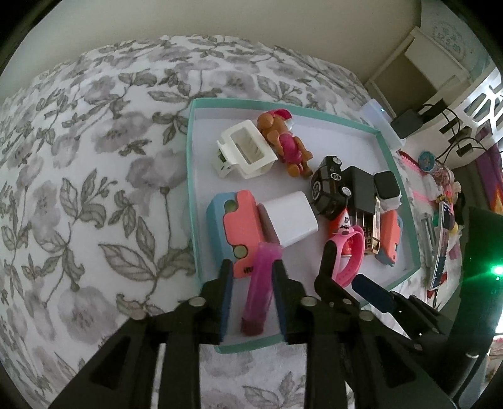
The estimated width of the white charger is 4.7 centimetres.
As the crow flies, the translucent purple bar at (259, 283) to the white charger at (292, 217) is 6.0 centimetres.
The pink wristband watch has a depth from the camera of 17.5 centimetres.
